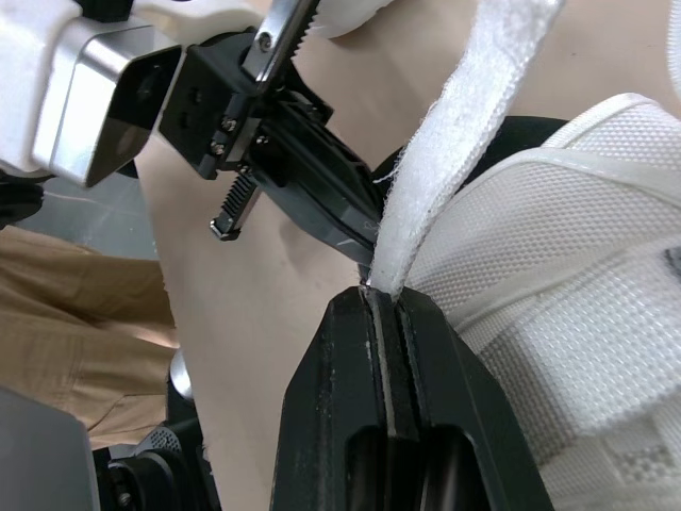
Is the distance from the camera to the surface at [399, 98] greater than the distance to the surface at [463, 158]?
[A] No [B] Yes
Answer: B
How long would a straight line from the surface at [111, 91] to the surface at [601, 144] be?
[A] 5.0 inches [B] 10.2 inches
Answer: A
Tell me the distance from the viewpoint to the surface at [300, 260].
[A] 11.6 inches [B] 8.2 inches
Answer: B
Which is more close to camera, the surface at [54, 369] or the surface at [111, 91]?
[A] the surface at [111, 91] [B] the surface at [54, 369]
Answer: A
what depth is the surface at [601, 144] at
[A] 4.2 inches [B] 3.0 inches
Answer: A
What's the distance from my viewpoint to the surface at [343, 202]?
[A] 5.5 inches [B] 10.2 inches [C] 19.0 inches [D] 35.4 inches
Answer: A
